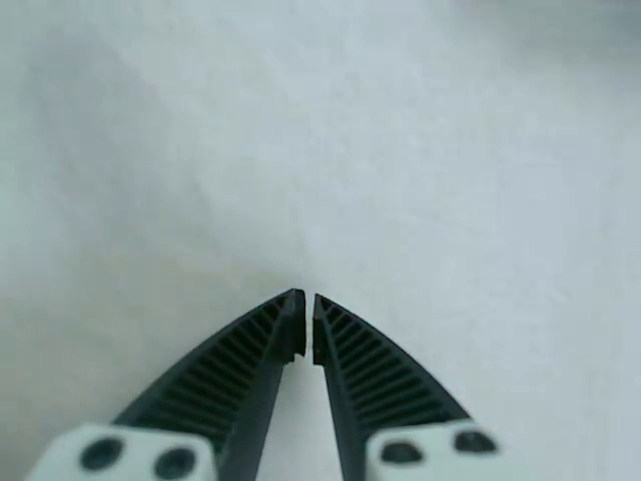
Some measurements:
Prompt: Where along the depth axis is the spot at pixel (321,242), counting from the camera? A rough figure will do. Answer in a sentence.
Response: The spot at pixel (321,242) sits 5 inches from the camera.

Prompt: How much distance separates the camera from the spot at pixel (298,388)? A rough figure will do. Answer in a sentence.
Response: The photo places the spot at pixel (298,388) at a depth of 5 inches.

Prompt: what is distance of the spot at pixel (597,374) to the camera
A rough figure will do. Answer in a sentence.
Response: The spot at pixel (597,374) is at a depth of 5 inches.

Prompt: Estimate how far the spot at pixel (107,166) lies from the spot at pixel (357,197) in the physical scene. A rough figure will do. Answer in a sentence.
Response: Measured point to point, the spot at pixel (357,197) and the spot at pixel (107,166) are 3 inches apart.

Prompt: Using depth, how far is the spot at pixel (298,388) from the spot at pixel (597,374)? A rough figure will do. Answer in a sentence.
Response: As the crow flies, the spot at pixel (298,388) to the spot at pixel (597,374) is 3 inches.

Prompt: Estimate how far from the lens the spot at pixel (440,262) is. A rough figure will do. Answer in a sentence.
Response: The distance from the camera to the spot at pixel (440,262) is 5 inches.

